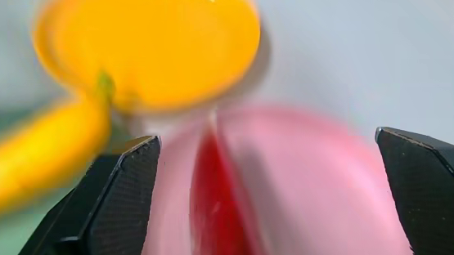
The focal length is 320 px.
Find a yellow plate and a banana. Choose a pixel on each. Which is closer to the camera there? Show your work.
Yellow plate: pixel (169, 57), depth ≈ 28.5 cm
Banana: pixel (38, 158), depth ≈ 18.3 cm
Compare the depths: 18.3 < 28.5
Answer: banana
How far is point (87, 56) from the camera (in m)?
0.274
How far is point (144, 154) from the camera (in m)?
0.089
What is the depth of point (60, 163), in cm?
18.6
